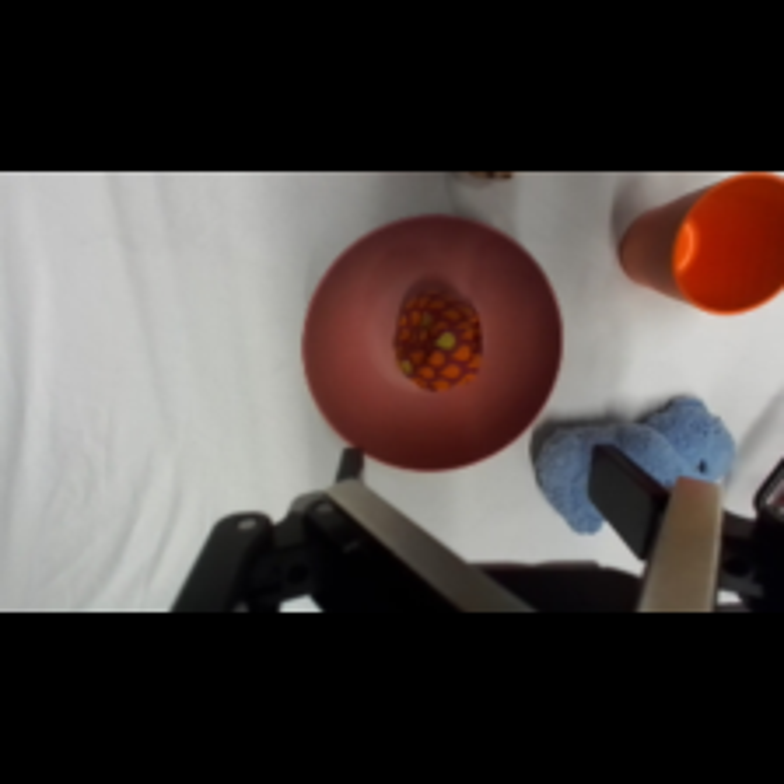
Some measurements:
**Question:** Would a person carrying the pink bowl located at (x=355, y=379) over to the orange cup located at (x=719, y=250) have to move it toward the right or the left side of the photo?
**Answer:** Right.

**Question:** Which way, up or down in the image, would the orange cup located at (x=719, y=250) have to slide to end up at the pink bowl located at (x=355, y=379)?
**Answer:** Down.

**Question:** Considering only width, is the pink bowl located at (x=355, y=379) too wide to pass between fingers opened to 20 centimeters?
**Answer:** No.

